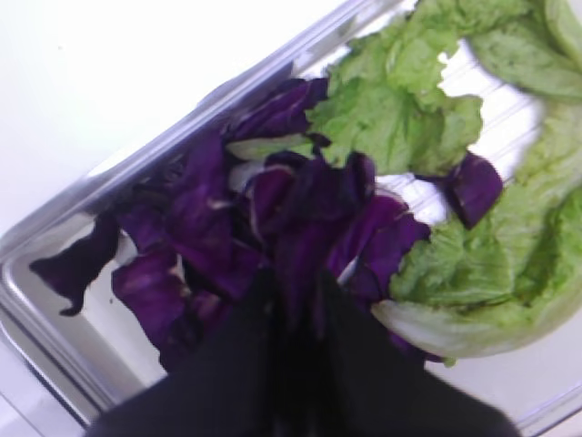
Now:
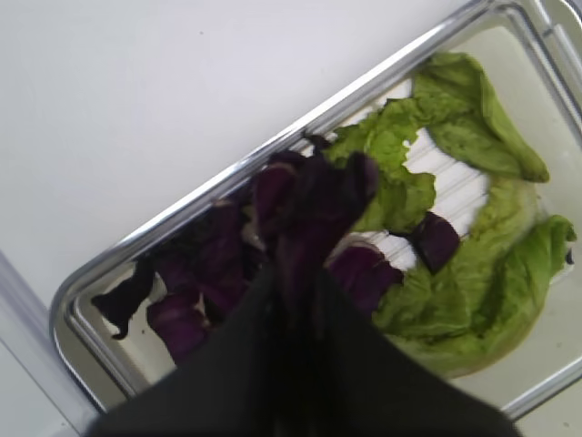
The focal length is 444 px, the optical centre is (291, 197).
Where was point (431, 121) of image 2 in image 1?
[475, 28]
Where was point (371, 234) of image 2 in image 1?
[393, 178]
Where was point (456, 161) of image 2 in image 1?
[502, 84]
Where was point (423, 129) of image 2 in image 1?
[463, 40]
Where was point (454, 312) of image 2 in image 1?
[493, 275]
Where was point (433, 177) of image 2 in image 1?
[479, 100]
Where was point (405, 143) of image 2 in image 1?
[441, 57]
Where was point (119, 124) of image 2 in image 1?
[63, 36]
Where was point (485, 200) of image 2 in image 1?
[536, 135]
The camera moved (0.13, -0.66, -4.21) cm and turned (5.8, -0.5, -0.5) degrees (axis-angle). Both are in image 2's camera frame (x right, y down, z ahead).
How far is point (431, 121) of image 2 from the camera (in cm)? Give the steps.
Same point in image 1: (475, 28)
Lens distortion: small
Corrected for the turn = (475, 28) rotated by (-5.8, 0.5, 0.5) degrees = (475, 79)
Shift in x = 475 - 431 = 44 px
Pixels from centre = 475 - 291 = 184 px
Depth = (focal length * move right - pixels from centre * move ahead) / shift = (444 * 0.13 - 184 * (-4.21)) / 44 = (57.72 - (-774.64)) / 44 = 832.36 / 44 = 18.9 cm
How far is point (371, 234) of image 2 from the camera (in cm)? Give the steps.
Same point in image 1: (393, 178)
Lens distortion: small
Corrected for the turn = (393, 178) rotated by (-5.8, 0.5, 0.5) degrees = (397, 224)
Shift in x = 397 - 371 = 26 px
Pixels from centre = 397 - 291 = 106 px
Depth = (focal length * move right - pixels from centre * move ahead) / shift = (444 * 0.13 - 106 * (-4.21)) / 26 = (57.72 - (-446.26)) / 26 = 503.98 / 26 = 19.4 cm
